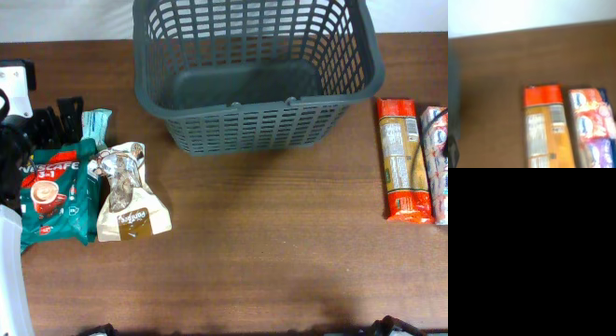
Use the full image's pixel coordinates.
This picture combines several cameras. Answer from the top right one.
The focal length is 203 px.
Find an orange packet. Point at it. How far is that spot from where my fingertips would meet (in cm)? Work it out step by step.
Where the fingertips would meet: at (558, 145), depth ≈ 9.5 cm
Orange packet: at (545, 134), depth ≈ 38.8 cm
Ahead = object depth − fingertip depth = 38.8 − 9.5 = 29.3 cm
Right of the fingertips ≈ -2.6 cm
Down from the fingertips ≈ 8.7 cm
Total distance = √(ahead² + right² + down²) = √(29.3² + (-2.6)² + 8.7²) = 30.7 cm
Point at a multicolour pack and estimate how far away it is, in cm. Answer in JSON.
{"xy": [591, 128], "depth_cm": 36.7}
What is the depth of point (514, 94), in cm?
47.4
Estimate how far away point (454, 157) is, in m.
0.09
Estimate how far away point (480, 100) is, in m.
0.46
